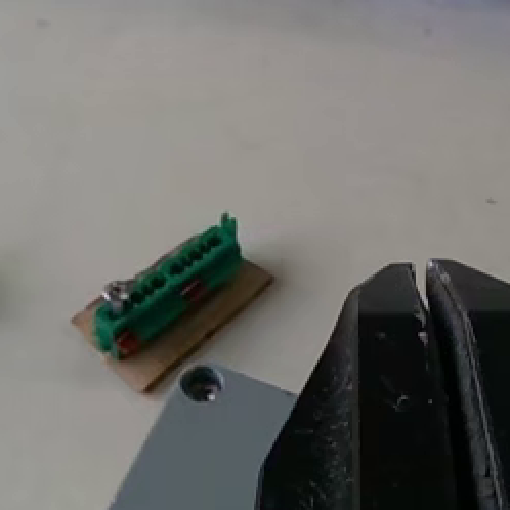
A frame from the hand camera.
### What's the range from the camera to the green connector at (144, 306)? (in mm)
Around 209 mm

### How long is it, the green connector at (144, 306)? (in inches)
Around 1.8 in

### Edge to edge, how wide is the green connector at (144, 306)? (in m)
Around 0.015 m

